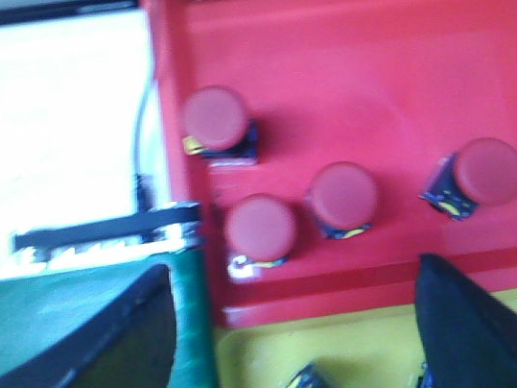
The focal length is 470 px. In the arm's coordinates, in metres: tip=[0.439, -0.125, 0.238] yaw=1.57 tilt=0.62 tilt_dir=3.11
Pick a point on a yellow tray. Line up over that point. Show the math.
Yellow tray: at (368, 350)
Spot straight below the gripper: (294, 294)
Offset right in the picture ~ 0.049 m
Offset up in the picture ~ -0.037 m
Picture right, in the arm's axes = (cos(yaw), sin(yaw)) = (cos(1.57), sin(1.57)) = (0.001, 1.000)
Picture up, in the arm's axes = (-sin(yaw), cos(yaw)) = (-1.000, 0.001)
Move = offset right * picture right + offset up * picture up = 0.049 * (0.001, 1.000) + (-0.037) * (-1.000, 0.001) = (0.037, 0.049) m
Target = tip + move = (0.439, -0.125) + (0.037, 0.049) = (0.476, -0.076) m
Length of the move = sqrt(0.037**2 + 0.049**2) = 0.061 m
Lined up before the move (within 0.02 m)? 0.061 >= 0.02, so no
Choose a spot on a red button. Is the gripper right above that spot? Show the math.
Red button: at (488, 172)
Spot straight below the gripper: (294, 294)
Offset right in the picture ~ 0.108 m
Offset up in the picture ~ 0.063 m
Picture right, in the arm's axes = (cos(yaw), sin(yaw)) = (cos(1.57), sin(1.57)) = (0.001, 1.000)
Picture up, in the arm's axes = (-sin(yaw), cos(yaw)) = (-1.000, 0.001)
Move = offset right * picture right + offset up * picture up = 0.108 * (0.001, 1.000) + 0.063 * (-1.000, 0.001) = (-0.063, 0.108) m
Target = tip + move = (0.439, -0.125) + (-0.063, 0.108) = (0.376, -0.017) m
Length of the move = sqrt((-0.063)**2 + 0.108**2) = 0.125 m
Lined up (within 0.02 m)? 0.125 >= 0.02, so no
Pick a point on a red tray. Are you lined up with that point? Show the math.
Red tray: at (377, 58)
Spot straight below the gripper: (294, 294)
Offset right in the picture ~ 0.066 m
Offset up in the picture ~ 0.170 m
Picture right, in the arm's axes = (cos(yaw), sin(yaw)) = (cos(1.57), sin(1.57)) = (0.001, 1.000)
Picture up, in the arm's axes = (-sin(yaw), cos(yaw)) = (-1.000, 0.001)
Move = offset right * picture right + offset up * picture up = 0.066 * (0.001, 1.000) + 0.170 * (-1.000, 0.001) = (-0.170, 0.066) m
Target = tip + move = (0.439, -0.125) + (-0.170, 0.066) = (0.269, -0.059) m
Length of the move = sqrt((-0.170)**2 + 0.066**2) = 0.182 m
Lined up (within 0.02 m)? 0.182 >= 0.02, so no
